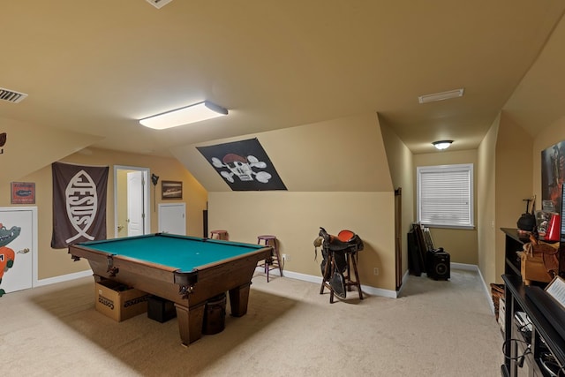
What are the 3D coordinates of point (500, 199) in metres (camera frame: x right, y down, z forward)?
(2.61, 0.13, 3.16)

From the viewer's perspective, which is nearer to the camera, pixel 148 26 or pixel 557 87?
pixel 148 26

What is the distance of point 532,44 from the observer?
5.31 feet

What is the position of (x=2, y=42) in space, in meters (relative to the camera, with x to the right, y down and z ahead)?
(-1.74, -0.90, 1.64)

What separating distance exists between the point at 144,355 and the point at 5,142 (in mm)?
3198

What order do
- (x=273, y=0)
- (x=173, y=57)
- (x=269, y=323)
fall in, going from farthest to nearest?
(x=269, y=323), (x=173, y=57), (x=273, y=0)

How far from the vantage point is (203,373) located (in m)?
2.13

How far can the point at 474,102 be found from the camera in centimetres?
266

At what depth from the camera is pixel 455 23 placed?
1.44m

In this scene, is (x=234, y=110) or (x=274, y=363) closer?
(x=274, y=363)

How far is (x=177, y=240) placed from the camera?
4.01 meters

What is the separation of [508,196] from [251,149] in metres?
3.50

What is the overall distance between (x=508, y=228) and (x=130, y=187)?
22.6 feet

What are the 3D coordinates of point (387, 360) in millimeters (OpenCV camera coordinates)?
(917, 1497, 2297)

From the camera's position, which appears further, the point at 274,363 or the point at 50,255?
the point at 50,255

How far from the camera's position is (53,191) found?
446 cm

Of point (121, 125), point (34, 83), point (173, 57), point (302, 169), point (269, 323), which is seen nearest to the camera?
point (173, 57)

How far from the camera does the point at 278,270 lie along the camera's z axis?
4.84m

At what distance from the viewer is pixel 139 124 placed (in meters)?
3.49

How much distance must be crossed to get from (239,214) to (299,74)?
378 centimetres

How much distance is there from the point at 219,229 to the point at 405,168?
12.9 ft

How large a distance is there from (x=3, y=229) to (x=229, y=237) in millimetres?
3465

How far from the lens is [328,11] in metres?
1.36
